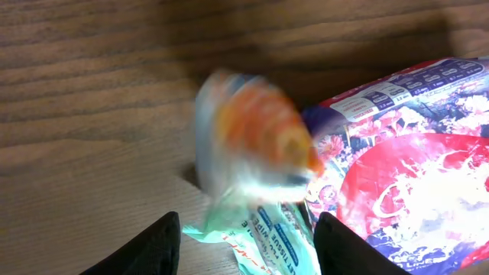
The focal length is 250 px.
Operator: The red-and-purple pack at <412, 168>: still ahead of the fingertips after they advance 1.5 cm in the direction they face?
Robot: Yes.
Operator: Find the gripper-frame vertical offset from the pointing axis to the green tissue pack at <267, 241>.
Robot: 4.2 cm down.
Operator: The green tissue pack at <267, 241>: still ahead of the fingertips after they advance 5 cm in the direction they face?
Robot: No.
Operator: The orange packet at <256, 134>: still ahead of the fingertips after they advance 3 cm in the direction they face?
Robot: Yes.
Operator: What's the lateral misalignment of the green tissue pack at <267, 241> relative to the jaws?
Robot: 1.3 cm to the right.
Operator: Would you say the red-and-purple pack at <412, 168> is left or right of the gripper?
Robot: Right.
